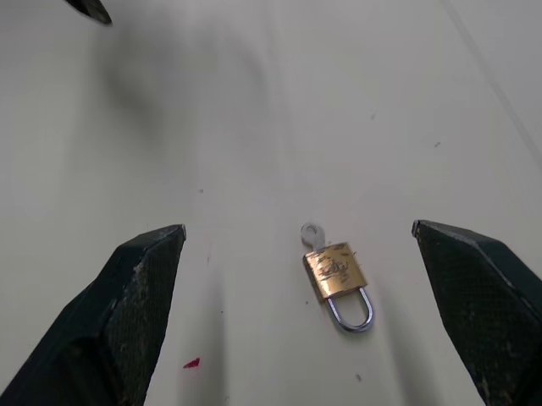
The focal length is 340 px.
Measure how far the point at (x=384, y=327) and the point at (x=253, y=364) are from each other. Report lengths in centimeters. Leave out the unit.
6.3
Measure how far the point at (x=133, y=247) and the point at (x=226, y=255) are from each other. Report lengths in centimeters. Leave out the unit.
9.1
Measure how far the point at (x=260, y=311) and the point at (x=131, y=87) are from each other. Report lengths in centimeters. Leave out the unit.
16.3
